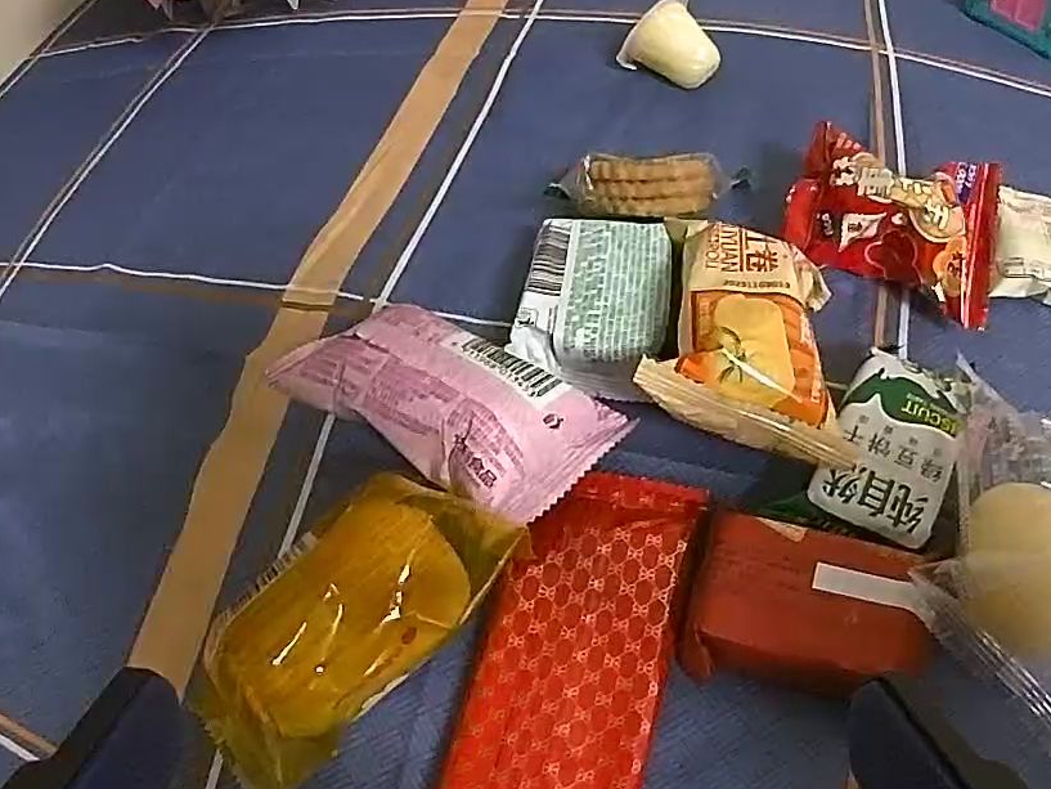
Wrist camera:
Listing them left to right as the camera sees them, which should I name first, the pale bun or the dark red pack near (811, 609)? Answer: The dark red pack.
In a swap of the yellow pack near (341, 628) and the pale teal pack near (605, 294), is the pale teal pack near (605, 294)'s trip across the image toward the right or left? Answer: Left.
In pixel coordinates, is x of the pink pack near (450, 397) minus x of the orange pack near (753, 345) negative or positive? Answer: Negative.
If a cloth is pulled across the picture starting from the right edge, which gets covered first: the yellow pack near (341, 628) or the dark red pack near (811, 609)? Answer: The dark red pack.
Shifting my gaze from the jelly cup to the pale bun in this shot, do my eyes move left or right? Answer: Right.
Which side of the jelly cup, right or left from the camera's view, can a gripper come in from sideways with no risk of bumping the green-white biscuit pack near (894, 454)? Answer: Left.
